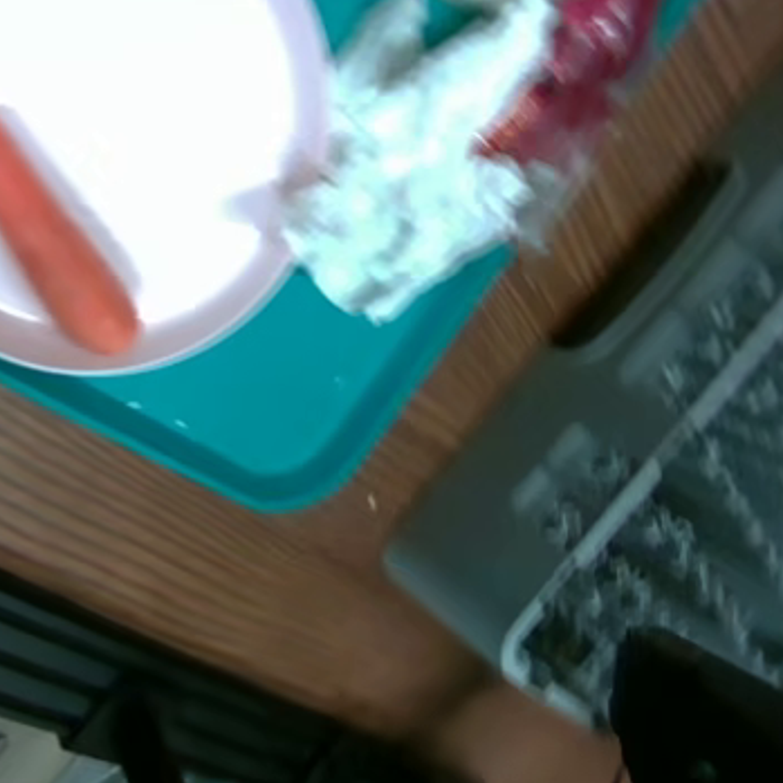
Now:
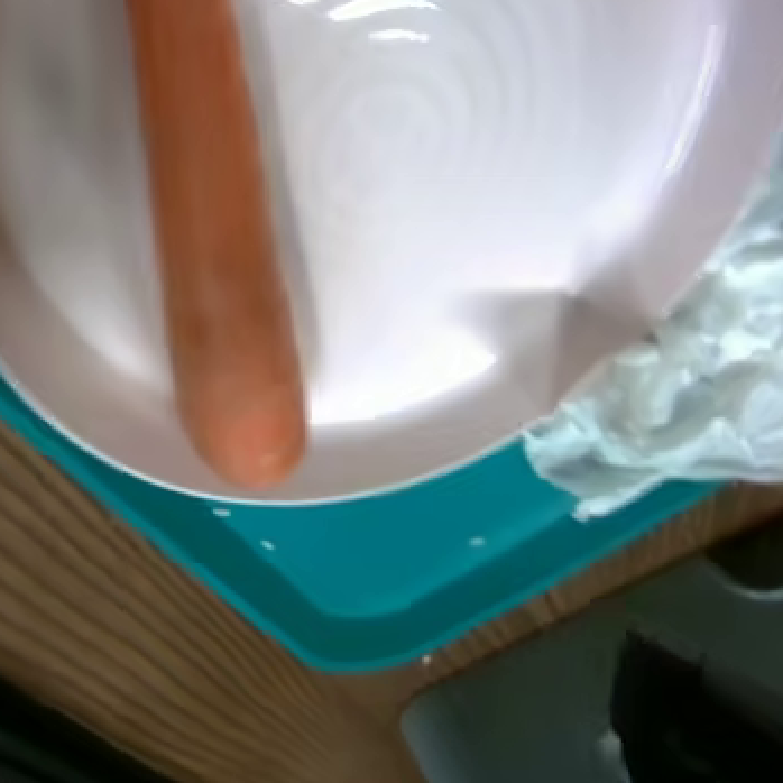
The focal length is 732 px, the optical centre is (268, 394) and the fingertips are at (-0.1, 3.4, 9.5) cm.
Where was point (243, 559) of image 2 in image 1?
[173, 438]
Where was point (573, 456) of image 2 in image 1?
[363, 288]
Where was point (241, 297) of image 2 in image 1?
[42, 228]
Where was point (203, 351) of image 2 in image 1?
[40, 270]
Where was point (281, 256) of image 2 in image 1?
[66, 207]
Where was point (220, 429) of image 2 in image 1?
[74, 316]
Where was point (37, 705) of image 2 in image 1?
[85, 610]
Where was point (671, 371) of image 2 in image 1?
[353, 196]
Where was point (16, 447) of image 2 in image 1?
out of view
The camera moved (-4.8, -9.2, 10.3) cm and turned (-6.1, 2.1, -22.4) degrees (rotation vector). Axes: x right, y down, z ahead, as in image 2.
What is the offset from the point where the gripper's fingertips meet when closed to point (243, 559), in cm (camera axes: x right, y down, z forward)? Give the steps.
Same point in image 1: (173, 438)
Lens distortion: small
Without the rotation = (173, 438) rotated by (6.1, -2.1, 22.4) degrees = (151, 317)
Disparity in y = 317 - 559 = -242 px
Pixels from centre = 317 - 394 = -77 px
Depth = (focal length × move down - pixels from centre × move ahead) / disparity = (732 × (-9.2) - (-77) × 10.3) / (-242) = (-6734.4 - (-793.1)) / (-242) = -5941.3 / (-242) = 24.6 cm
Right of the camera = (x - centre x) × depth / focal length = (243 - 268) × 24.6 / 732 = -0.8 cm
Down from the camera = (y - centre y) × depth / focal length = (559 - 394) × 24.6 / 732 = 5.5 cm
From the fingertips = (right, down, depth) - fingertips = (-0.8, 5.5, 24.6) - (-0.1, 3.4, 9.5) = (-0.7, 2.1, 15.1) cm
If I closed now, would that point be between the fingertips? no
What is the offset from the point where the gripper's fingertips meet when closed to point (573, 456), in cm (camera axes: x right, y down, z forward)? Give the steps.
Same point in image 1: (363, 288)
Lens distortion: small
Without the rotation = (363, 288) rotated by (6.1, -2.1, 22.4) degrees = (387, 250)
Disparity in y = 250 - 456 = -206 px
Pixels from centre = 250 - 394 = -144 px
Depth = (focal length × move down - pixels from centre × move ahead) / disparity = (732 × (-9.2) - (-144) × 10.3) / (-206) = (-6734.4 - (-1483.2)) / (-206) = -5251.2 / (-206) = 25.5 cm
Right of the camera = (x - centre x) × depth / focal length = (573 - 268) × 25.5 / 732 = 10.6 cm
Down from the camera = (y - centre y) × depth / focal length = (456 - 394) × 25.5 / 732 = 2.2 cm
From the fingertips = (right, down, depth) - fingertips = (10.6, 2.2, 25.5) - (-0.1, 3.4, 9.5) = (10.7, -1.2, 16.0) cm
If I closed now, would that point be between the fingertips? no
